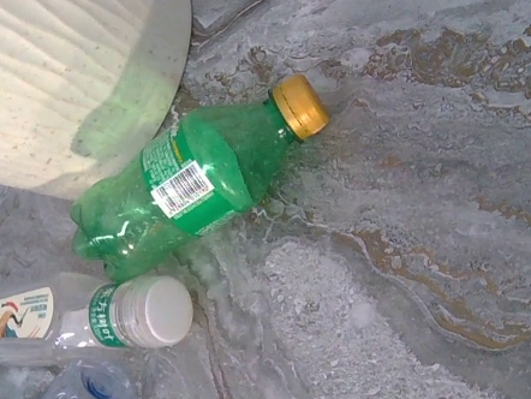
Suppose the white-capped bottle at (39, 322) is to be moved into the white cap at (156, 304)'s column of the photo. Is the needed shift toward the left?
no
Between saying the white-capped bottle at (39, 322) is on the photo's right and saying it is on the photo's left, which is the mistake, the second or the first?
the first
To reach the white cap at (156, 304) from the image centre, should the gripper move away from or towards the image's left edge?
towards
